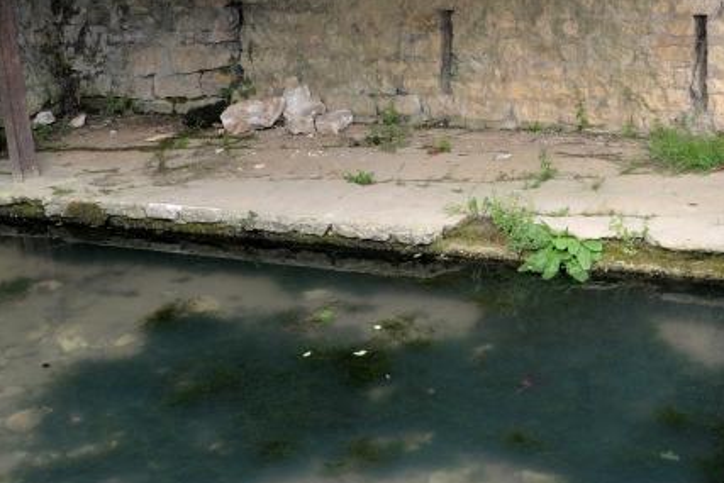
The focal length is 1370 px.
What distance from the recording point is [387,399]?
695 cm

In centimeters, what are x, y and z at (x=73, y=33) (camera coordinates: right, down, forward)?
(-238, -172, 1131)

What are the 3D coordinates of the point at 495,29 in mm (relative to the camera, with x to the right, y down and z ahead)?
(976, -1545, 9933)

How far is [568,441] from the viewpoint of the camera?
255 inches

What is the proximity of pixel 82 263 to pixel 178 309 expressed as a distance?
1.05 metres

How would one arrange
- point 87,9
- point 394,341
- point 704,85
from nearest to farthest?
point 394,341 < point 704,85 < point 87,9

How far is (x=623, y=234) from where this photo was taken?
26.2 ft

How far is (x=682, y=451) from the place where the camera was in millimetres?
6302

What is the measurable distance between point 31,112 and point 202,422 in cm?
493

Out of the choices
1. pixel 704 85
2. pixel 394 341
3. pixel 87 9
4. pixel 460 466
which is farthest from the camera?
pixel 87 9

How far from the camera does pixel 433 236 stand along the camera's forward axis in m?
8.37

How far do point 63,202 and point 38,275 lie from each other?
845mm

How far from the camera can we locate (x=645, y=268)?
312 inches

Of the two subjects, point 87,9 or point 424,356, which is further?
point 87,9

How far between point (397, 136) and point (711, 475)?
4.66 m

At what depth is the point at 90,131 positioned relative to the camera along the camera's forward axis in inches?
433

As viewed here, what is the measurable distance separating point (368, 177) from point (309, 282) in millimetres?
1248

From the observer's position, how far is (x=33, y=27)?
1108 cm

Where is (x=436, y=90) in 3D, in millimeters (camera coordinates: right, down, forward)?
(564, -1141, 10307)

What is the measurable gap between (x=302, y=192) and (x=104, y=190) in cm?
143

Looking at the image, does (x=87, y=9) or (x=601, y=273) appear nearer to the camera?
(x=601, y=273)

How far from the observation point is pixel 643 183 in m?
8.77
